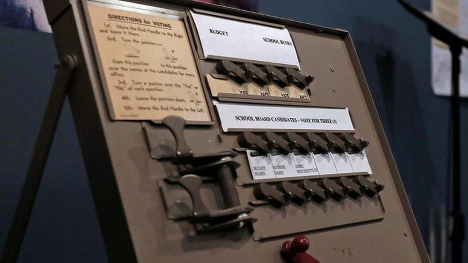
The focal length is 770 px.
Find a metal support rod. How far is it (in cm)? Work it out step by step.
Location: (227, 186)
Opposite edges: (221, 166), (233, 207)
Apparent size = sqrt((233 - 221)**2 + (207 - 166)**2) = 43 px
Real size ~ 4.6 cm
Distance = focal length * real size / apparent size = 770 * 4.6 / 43 = 82.4 cm
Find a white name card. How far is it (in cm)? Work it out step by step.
Location: (280, 117)
Opposite edges: (218, 114), (351, 121)
Apparent size = sqrt((351 - 218)**2 + (121 - 114)**2) = 133 px
Real size ~ 16.5 cm
Distance = focal length * real size / apparent size = 770 * 16.5 / 133 = 95.5 cm
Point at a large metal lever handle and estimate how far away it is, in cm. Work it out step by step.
Location: (178, 136)
Opposite edges: (171, 115), (186, 158)
Apparent size = sqrt((186 - 171)**2 + (158 - 115)**2) = 46 px
Real size ~ 4.9 cm
Distance = focal length * real size / apparent size = 770 * 4.9 / 46 = 82.0 cm
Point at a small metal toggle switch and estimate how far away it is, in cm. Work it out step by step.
Location: (271, 194)
Opposite edges: (253, 188), (290, 200)
Apparent size = sqrt((290 - 253)**2 + (200 - 188)**2) = 39 px
Real size ~ 4.5 cm
Distance = focal length * real size / apparent size = 770 * 4.5 / 39 = 88.8 cm
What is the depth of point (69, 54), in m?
0.826
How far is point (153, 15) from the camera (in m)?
0.893
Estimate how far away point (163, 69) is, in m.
0.866
